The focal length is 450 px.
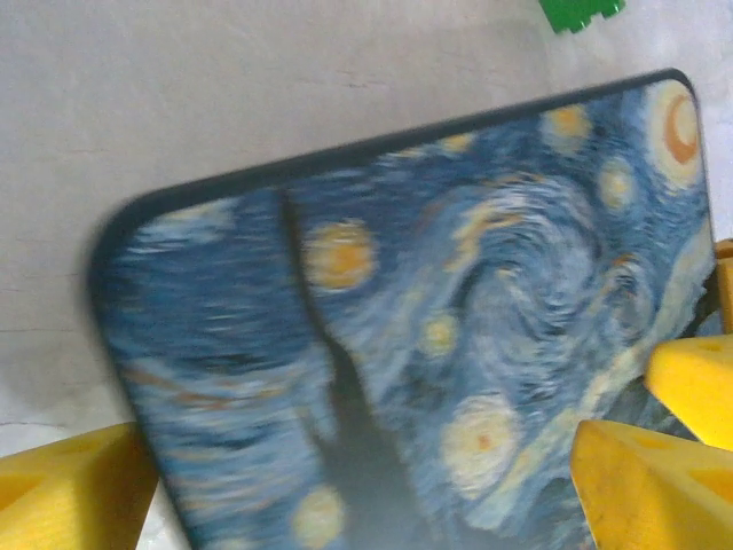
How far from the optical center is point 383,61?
168 mm

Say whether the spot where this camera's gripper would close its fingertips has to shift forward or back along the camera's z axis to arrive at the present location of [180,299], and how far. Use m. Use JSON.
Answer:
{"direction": "back", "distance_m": 0.024}

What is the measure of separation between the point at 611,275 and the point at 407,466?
7.6 centimetres

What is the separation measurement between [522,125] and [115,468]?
0.107 meters

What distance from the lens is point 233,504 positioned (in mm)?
76

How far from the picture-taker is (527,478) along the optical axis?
0.352ft

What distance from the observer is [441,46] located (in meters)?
0.181

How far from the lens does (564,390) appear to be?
112 mm

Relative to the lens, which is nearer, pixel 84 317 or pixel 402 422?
pixel 402 422

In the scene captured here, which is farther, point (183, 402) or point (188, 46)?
point (188, 46)

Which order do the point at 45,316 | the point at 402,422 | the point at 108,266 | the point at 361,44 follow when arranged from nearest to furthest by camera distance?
the point at 108,266 → the point at 402,422 → the point at 45,316 → the point at 361,44

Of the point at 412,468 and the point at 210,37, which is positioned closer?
the point at 412,468

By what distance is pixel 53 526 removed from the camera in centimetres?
6.4

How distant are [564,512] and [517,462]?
25 mm

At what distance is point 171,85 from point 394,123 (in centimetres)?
8.0

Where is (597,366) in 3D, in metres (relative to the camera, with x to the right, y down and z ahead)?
(0.063, 0.024, 0.118)

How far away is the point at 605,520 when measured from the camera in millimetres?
83

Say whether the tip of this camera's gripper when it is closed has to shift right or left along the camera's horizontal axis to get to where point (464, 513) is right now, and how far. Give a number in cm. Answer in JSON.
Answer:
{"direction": "right", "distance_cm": 2.2}

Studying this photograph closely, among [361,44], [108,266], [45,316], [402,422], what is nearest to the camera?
[108,266]

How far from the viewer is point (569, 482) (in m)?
0.116

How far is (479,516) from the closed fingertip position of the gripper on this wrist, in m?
0.034

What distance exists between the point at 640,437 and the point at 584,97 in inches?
3.15

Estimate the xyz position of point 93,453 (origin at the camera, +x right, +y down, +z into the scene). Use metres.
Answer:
(-0.045, 0.030, 0.076)

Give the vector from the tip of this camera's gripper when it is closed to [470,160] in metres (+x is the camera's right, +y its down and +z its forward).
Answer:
(0.022, -0.059, 0.001)

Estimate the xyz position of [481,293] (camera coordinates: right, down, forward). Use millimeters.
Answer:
(26, 4, 97)

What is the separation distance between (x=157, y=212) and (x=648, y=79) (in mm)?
133

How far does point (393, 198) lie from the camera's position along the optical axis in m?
0.085
